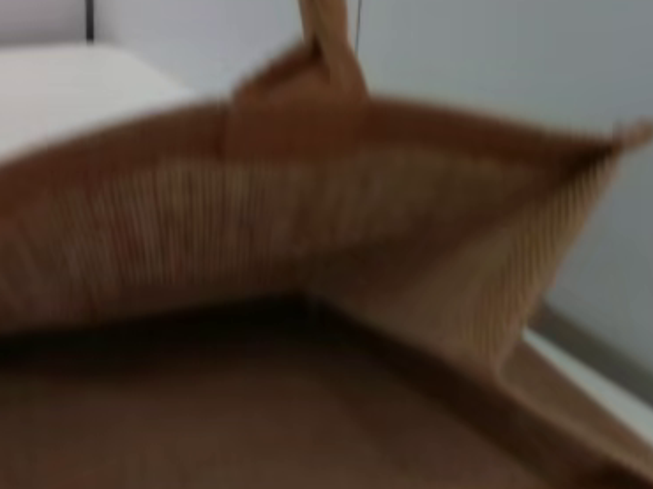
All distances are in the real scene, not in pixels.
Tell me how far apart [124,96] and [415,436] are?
46.2 centimetres

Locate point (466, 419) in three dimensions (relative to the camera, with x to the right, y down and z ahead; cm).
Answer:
(5.1, 6.4, 39.0)

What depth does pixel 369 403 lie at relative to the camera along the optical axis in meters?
0.396

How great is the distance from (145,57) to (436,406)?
53.5cm

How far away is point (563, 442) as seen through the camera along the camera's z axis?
1.213ft

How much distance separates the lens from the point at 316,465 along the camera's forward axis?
0.361 meters

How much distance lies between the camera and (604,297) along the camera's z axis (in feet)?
1.554

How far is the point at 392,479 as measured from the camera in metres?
0.356

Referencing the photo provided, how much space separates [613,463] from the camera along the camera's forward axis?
36.1 centimetres

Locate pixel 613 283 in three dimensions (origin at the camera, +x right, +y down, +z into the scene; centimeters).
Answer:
(12.7, 1.7, 46.8)

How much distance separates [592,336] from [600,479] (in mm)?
130

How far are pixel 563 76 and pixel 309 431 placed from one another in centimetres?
19.8

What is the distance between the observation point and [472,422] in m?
0.388

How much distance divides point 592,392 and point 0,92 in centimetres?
49.7

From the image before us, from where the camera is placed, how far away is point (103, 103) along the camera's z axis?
0.753 metres

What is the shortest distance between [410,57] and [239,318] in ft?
0.606

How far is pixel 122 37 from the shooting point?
888mm

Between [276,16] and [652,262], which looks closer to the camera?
[652,262]

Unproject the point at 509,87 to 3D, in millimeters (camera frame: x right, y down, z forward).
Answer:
(86, -74, 496)
